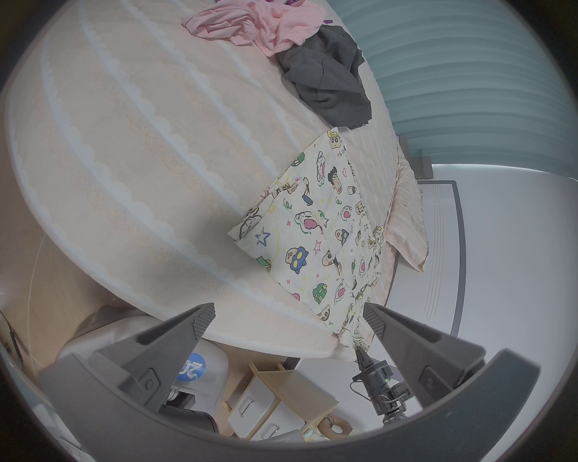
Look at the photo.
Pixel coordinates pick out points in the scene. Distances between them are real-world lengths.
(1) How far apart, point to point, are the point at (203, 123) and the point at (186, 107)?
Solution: 2.9 cm
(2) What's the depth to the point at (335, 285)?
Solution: 34.6 cm
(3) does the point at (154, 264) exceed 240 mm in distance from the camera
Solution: no
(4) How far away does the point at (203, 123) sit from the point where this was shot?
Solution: 14.7 cm
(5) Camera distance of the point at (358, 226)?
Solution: 41.9 cm
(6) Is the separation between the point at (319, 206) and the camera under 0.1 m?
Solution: no
